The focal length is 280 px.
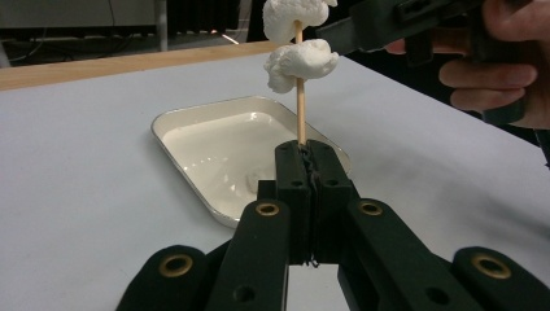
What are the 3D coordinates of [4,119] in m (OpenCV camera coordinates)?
(-0.239, -0.032, 0.247)

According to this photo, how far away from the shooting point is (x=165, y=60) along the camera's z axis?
45.1cm

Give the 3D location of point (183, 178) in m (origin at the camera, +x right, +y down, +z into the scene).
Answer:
(-0.077, 0.019, 0.237)

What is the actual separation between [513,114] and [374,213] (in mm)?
189

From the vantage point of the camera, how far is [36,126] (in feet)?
0.817

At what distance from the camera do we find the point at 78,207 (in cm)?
19.5

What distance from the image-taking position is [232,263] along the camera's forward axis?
0.178 ft

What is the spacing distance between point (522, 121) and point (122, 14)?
1774 mm

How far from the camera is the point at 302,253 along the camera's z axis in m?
0.080

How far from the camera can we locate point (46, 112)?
0.266 m

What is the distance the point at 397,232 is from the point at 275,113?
28.1 centimetres

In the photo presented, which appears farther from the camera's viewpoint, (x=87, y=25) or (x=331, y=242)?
(x=87, y=25)

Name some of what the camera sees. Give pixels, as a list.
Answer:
- wooden skewer (300, 110)

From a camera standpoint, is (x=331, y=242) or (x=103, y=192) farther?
(x=103, y=192)

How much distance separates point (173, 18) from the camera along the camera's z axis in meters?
1.995

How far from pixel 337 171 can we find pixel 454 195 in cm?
27.5

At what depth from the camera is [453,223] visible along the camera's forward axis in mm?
261

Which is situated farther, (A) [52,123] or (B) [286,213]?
(A) [52,123]
